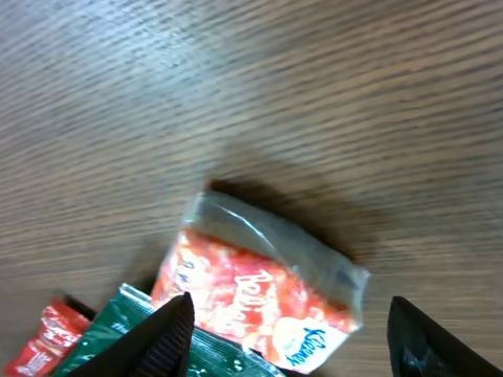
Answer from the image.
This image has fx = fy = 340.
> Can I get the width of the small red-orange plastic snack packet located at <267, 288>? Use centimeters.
4.8
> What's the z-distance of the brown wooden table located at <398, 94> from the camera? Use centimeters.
9.6
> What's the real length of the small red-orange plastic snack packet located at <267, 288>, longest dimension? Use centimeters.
6.8
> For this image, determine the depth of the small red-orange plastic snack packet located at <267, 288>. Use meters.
0.114
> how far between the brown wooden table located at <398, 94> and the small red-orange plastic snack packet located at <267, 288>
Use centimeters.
7.4
